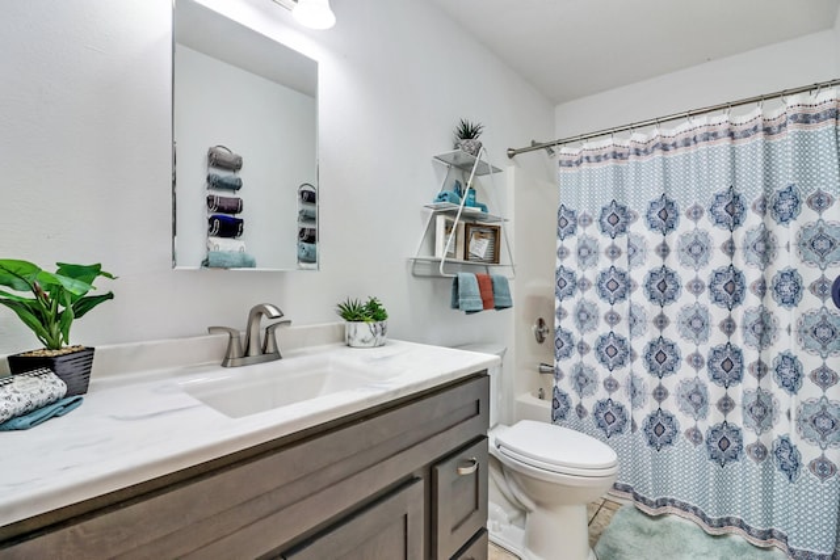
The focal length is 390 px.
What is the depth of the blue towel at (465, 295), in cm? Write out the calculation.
Edges: (467, 272), (467, 313)
True size ≈ 18.1 cm
Size in pixels = 313 - 272 = 41 px
Depth = focal length × true size / size in pixels = 390 × 18.1 / 41 = 172.2 cm
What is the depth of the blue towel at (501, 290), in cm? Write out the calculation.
Edges: (500, 274), (503, 309)
True size ≈ 17.2 cm
Size in pixels = √((503 - 500)² + (309 - 274)²) = 35 px
Depth = focal length × true size / size in pixels = 390 × 17.2 / 35 = 191.7 cm
